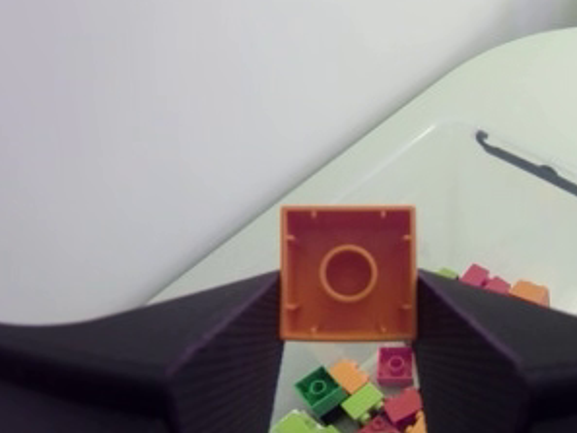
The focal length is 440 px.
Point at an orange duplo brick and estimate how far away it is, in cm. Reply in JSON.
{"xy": [350, 243], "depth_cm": 10.8}
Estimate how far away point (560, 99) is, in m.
0.625
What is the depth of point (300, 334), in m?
0.100
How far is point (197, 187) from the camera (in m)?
0.498
